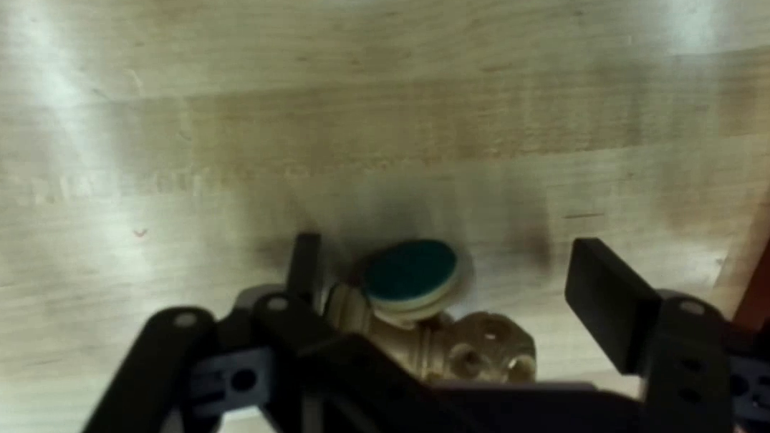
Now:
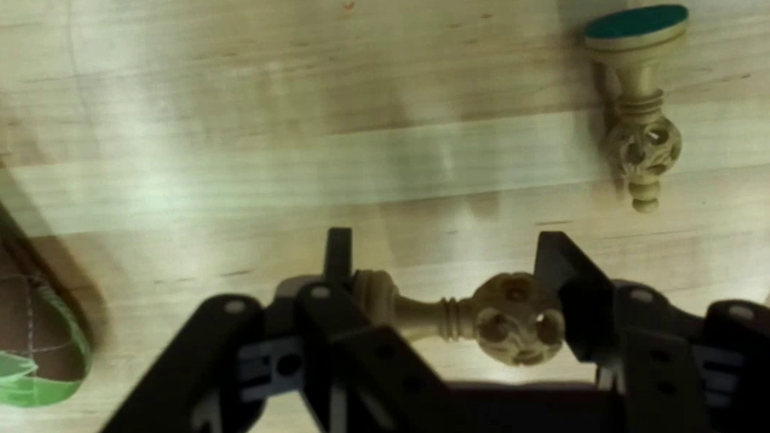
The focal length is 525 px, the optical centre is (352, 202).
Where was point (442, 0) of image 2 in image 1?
[245, 225]
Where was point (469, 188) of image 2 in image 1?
hidden
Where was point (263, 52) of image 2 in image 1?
[45, 281]
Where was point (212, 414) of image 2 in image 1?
on the gripper
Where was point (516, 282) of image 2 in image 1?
moved
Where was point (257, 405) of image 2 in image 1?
on the gripper
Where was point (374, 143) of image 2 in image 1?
hidden
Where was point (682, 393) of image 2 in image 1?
on the gripper
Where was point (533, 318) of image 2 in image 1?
moved
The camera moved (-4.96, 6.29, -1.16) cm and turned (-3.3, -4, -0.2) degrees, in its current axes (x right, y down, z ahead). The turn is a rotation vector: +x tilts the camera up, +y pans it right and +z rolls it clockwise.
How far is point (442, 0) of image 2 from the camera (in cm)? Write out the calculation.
Match in image 1: (245, 225)
Lens distortion: small
Without the rotation = (245, 225) rotated by (3.3, 4, 0.2) degrees = (283, 194)
Parallax in y = 194 - 0 = 194 px
Pixels from centre = 194 - 202 = -8 px
Depth = (focal length · move down - pixels from centre · move ahead) / parallax = (525 · 6.29 - (-8) · (-1.16)) / 194 = (3302.25 - 9.28) / 194 = 3292.97 / 194 = 17.0 cm
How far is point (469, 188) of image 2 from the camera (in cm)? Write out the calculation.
Match in image 1: hidden, so can't triangulate
Estimated depth ≈ 18.9 cm
